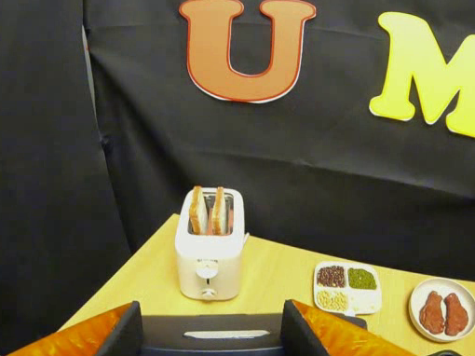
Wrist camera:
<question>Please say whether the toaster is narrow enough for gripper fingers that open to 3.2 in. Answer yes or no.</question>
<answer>no</answer>
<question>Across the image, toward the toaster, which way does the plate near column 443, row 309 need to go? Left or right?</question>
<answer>left</answer>
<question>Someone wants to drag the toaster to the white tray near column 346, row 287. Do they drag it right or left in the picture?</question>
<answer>right</answer>
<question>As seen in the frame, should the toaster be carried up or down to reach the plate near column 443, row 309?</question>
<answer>down</answer>
